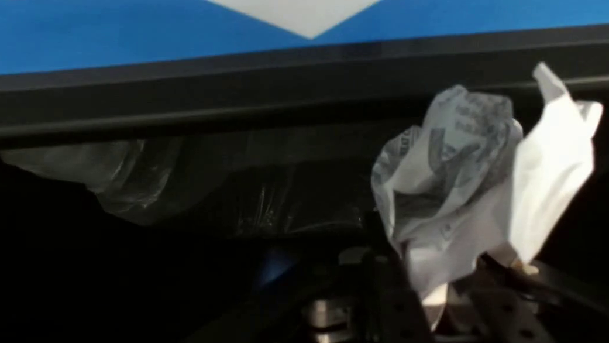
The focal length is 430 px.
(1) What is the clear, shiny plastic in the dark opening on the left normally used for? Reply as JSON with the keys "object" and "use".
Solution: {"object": "clear plastic bag or wrap", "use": "holding or wrapping things"}
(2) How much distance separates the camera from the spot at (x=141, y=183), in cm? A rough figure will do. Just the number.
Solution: 33
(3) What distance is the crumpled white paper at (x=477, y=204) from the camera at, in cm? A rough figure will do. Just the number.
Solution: 12
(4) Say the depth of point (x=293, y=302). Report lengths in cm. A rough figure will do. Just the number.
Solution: 11
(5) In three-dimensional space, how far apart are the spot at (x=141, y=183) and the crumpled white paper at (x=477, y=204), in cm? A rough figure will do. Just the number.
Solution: 27
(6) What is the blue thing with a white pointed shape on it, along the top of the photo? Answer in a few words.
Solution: a blue and white sign or panel
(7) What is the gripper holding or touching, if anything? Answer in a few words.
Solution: a crumpled piece of printed paper
